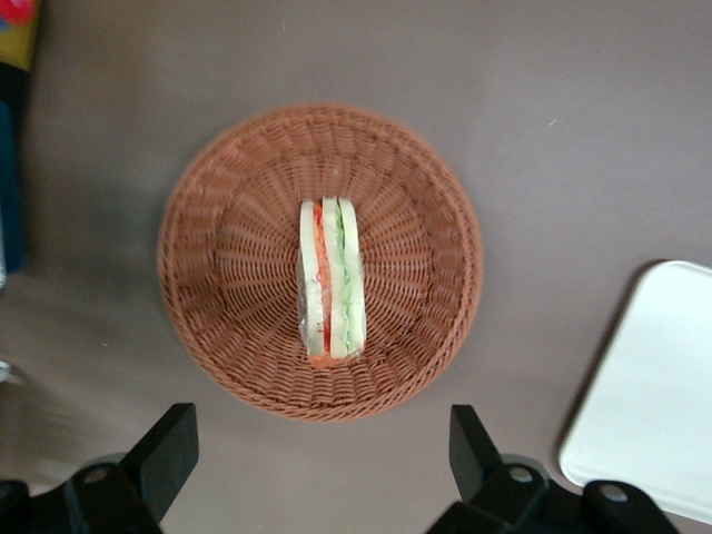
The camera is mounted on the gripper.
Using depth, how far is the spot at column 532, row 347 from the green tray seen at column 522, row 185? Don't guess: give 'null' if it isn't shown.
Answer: null
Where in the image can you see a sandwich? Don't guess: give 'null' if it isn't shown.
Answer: column 329, row 284
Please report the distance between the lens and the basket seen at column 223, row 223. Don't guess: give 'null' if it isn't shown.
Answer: 16.8 inches
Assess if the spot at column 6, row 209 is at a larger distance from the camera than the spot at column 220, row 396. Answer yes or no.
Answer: No
